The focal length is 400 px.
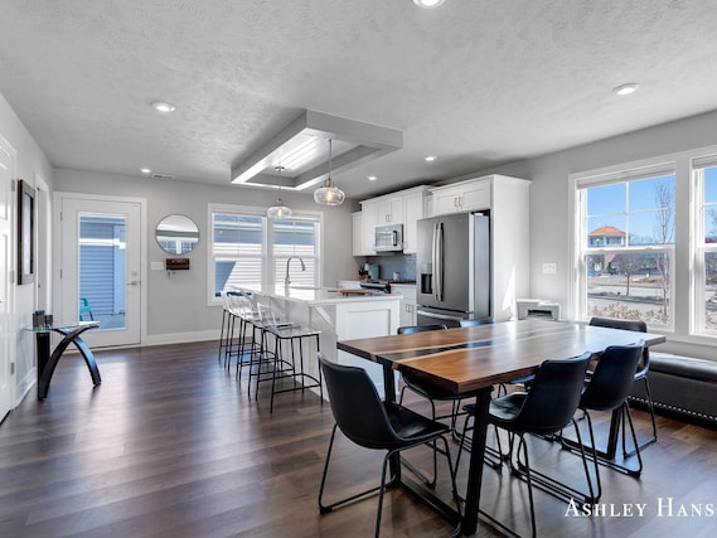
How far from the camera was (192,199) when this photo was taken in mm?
6276

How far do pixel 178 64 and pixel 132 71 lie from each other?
358mm

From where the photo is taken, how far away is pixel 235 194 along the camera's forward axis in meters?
6.60

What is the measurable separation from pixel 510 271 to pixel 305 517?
12.3 feet

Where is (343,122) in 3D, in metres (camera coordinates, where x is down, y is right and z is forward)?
(-1.28, -0.13, 3.48)

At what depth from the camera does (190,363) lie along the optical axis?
4.89 meters

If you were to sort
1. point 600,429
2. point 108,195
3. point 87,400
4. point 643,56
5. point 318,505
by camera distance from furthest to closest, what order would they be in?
point 108,195 → point 87,400 → point 600,429 → point 643,56 → point 318,505

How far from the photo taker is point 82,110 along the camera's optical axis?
3.39 meters

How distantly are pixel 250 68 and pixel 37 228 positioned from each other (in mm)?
3393

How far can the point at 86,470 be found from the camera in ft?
7.74

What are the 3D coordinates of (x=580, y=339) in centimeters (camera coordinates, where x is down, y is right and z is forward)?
(44, 138, 246)

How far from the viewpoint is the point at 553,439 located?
8.91ft

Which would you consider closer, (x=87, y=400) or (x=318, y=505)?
(x=318, y=505)

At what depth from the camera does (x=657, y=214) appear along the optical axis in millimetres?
3798

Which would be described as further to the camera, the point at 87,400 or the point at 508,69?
the point at 87,400

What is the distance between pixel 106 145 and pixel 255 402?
3267 millimetres

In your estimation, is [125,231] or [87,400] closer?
[87,400]

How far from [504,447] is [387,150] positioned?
278 cm

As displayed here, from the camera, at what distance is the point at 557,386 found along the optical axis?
1.72 meters

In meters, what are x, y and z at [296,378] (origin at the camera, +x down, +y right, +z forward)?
(1.15, -0.65, 4.16)

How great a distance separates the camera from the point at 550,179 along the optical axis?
15.3 feet

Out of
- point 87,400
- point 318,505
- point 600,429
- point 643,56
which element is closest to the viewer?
point 318,505

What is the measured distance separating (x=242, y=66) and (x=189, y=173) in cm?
344
